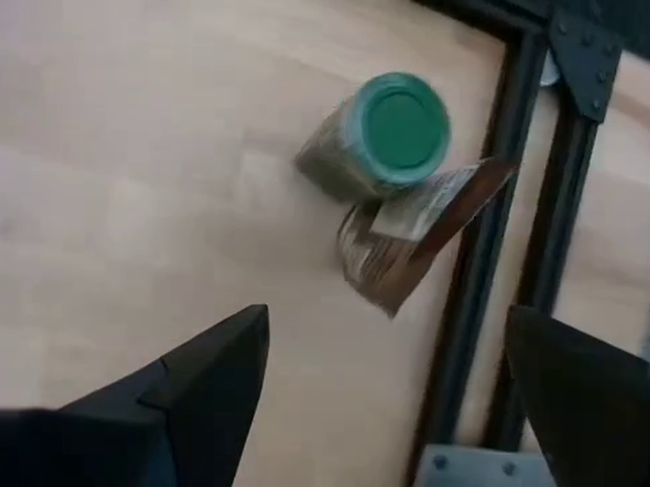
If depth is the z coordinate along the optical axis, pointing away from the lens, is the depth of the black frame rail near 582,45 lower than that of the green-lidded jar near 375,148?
no
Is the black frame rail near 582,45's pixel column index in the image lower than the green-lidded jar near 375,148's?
no
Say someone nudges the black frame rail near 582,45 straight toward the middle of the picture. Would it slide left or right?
left
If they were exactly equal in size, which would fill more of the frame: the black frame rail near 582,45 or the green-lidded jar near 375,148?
the green-lidded jar
